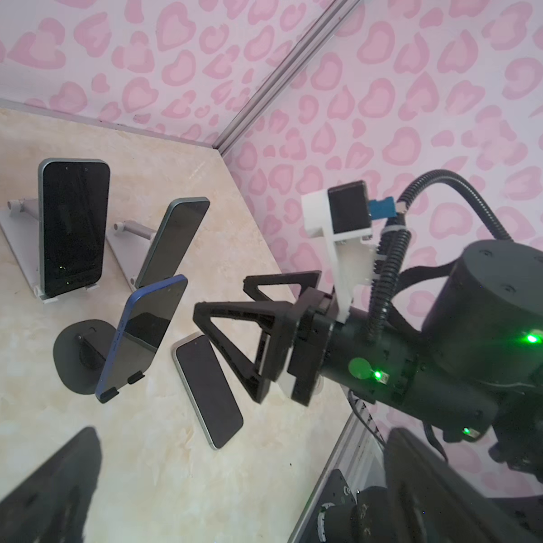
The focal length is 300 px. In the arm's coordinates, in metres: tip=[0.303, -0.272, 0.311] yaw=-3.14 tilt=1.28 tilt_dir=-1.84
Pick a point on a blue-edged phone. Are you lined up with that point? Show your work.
Blue-edged phone: at (151, 304)
Spot straight below the gripper: (7, 510)
Offset right in the picture ≈ 0.023 m
Offset up in the picture ≈ 0.135 m
Picture right, in the arm's axes = (cos(yaw), sin(yaw)) = (cos(-3.14), sin(-3.14)) = (-1.000, -0.002)
Picture up, in the arm's axes = (-sin(yaw), cos(yaw)) = (0.002, -1.000)
Move = offset right × picture right + offset up × picture up = 0.023 × (-1.000, -0.002) + 0.135 × (0.002, -1.000) = (-0.023, -0.135) m
New position = tip + move = (0.303, -0.272) + (-0.023, -0.135) = (0.280, -0.407) m
Distance to move = √((-0.023)² + (-0.135)²) = 0.137 m
Lined up (within 0.02 m)? 0.137 ≥ 0.02, so no
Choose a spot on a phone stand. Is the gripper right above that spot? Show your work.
Phone stand: at (19, 213)
Spot straight below the gripper: (7, 510)
Offset right in the picture ≈ -0.111 m (as if seen from straight overhead; perspective puts the point's pixel right of the landing spot)
Offset up in the picture ≈ 0.268 m
Picture right, in the arm's axes = (cos(yaw), sin(yaw)) = (cos(-3.14), sin(-3.14)) = (-1.000, -0.002)
Picture up, in the arm's axes = (-sin(yaw), cos(yaw)) = (0.002, -1.000)
Move = offset right × picture right + offset up × picture up = -0.111 × (-1.000, -0.002) + 0.268 × (0.002, -1.000) = (0.112, -0.268) m
New position = tip + move = (0.303, -0.272) + (0.112, -0.268) = (0.415, -0.540) m
Distance to move = √(0.112² + (-0.268)²) = 0.290 m
Lined up (within 0.02 m)? 0.290 ≥ 0.02, so no
